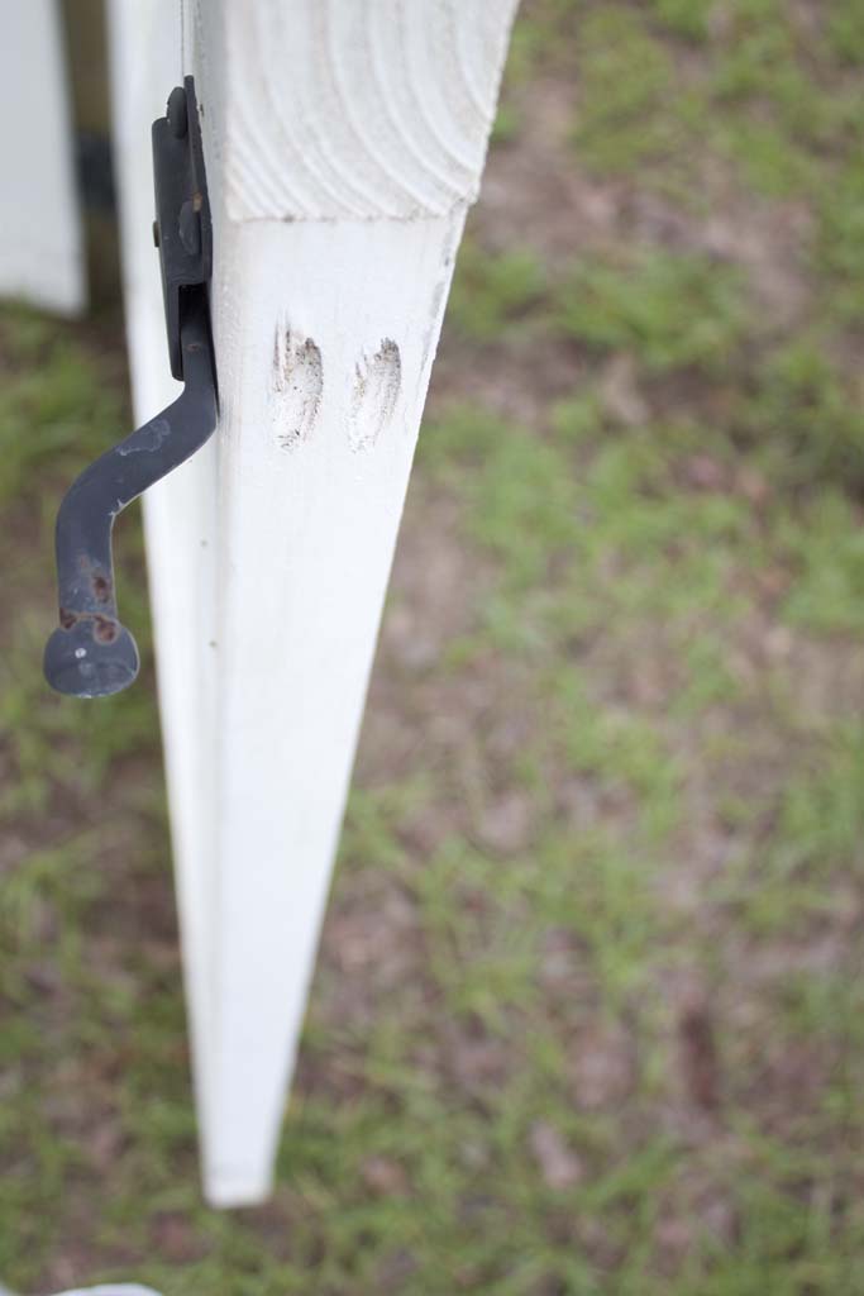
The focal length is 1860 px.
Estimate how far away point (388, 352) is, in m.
0.385
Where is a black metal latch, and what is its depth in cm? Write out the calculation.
Pixel: (158, 439)
Edge pixels: (80, 694), (190, 76)
Span in the image = √((190 - 80)² + (694 - 76)²) = 628 px
Actual span ≈ 13.0 cm
Distance = focal length × actual span / span in the image = 1860 × 13.0 / 628 = 38.5 cm
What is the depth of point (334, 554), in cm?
44.0
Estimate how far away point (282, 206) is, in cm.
35.1
